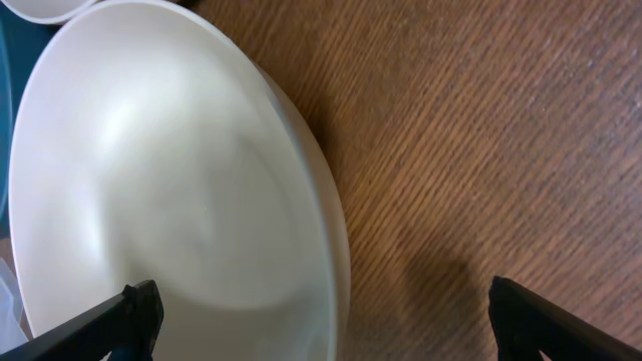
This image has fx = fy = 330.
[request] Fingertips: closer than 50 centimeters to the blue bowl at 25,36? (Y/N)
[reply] Y.
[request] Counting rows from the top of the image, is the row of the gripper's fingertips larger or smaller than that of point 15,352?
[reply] Smaller.
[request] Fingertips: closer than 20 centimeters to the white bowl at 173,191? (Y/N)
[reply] Y.
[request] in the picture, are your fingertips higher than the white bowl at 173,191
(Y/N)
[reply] N.
